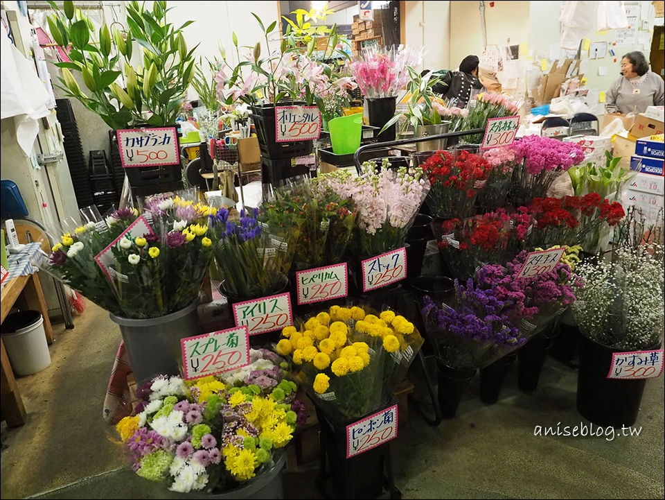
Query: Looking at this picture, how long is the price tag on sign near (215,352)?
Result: 0.18 metres
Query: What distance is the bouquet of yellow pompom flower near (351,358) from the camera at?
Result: 1.54 metres
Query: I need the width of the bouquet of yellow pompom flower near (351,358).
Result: 0.38 metres
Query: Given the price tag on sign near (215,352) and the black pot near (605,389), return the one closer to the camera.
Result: the price tag on sign
